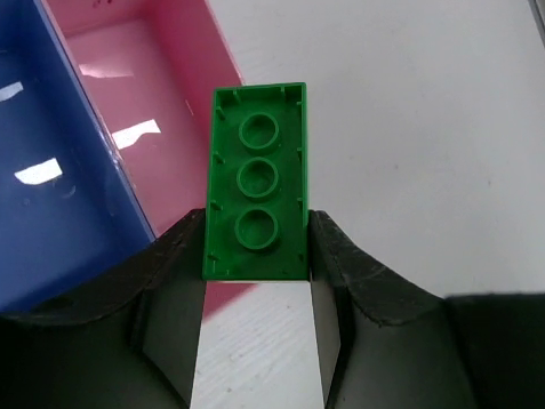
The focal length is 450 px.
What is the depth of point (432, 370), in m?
0.04
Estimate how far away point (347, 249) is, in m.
0.10
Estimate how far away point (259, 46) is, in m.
0.32
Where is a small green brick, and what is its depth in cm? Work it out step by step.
Position in the image: (256, 184)
Edges: (255, 86), (255, 280)
Size in the image = 280 - 86 = 194 px
Physical size ≈ 6.2 cm
Distance from the camera = focal length · physical size / size in the image = 450 · 6.2 / 194 = 14.4 cm
